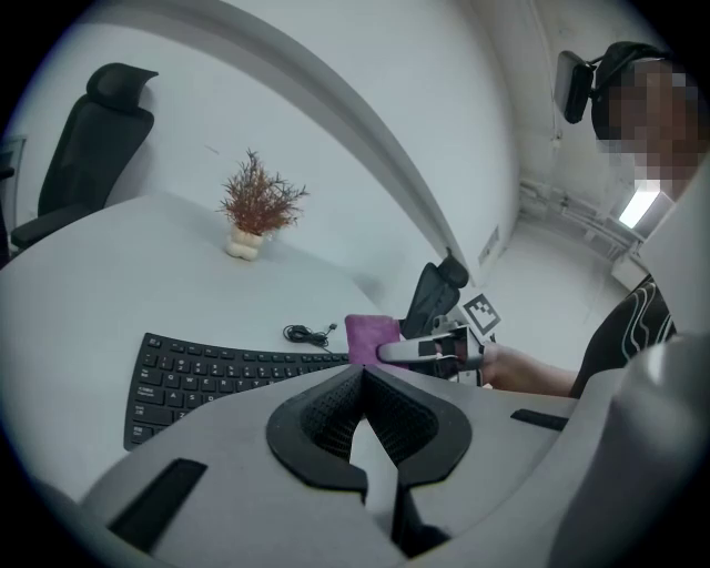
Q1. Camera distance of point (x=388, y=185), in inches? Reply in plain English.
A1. Seen from the camera, point (x=388, y=185) lies at a depth of 36.9 in.

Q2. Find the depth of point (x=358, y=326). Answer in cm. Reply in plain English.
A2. Looking through the camera, point (x=358, y=326) is about 25.1 cm away.

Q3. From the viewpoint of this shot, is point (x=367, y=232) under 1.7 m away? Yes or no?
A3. yes

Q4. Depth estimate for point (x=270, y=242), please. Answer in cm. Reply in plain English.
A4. Point (x=270, y=242) is at a depth of 67.5 cm.

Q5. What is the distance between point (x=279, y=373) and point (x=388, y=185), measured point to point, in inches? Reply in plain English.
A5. Straight-line distance, point (x=279, y=373) to point (x=388, y=185): 42.2 in.

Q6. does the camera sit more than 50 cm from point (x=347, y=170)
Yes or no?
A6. yes

